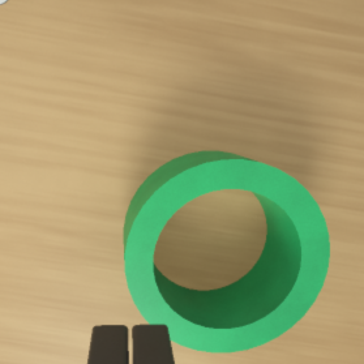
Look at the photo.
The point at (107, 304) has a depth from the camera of 247 mm.
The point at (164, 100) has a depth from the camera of 233 mm.
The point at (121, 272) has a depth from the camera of 245 mm.
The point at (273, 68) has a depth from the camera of 240 mm.
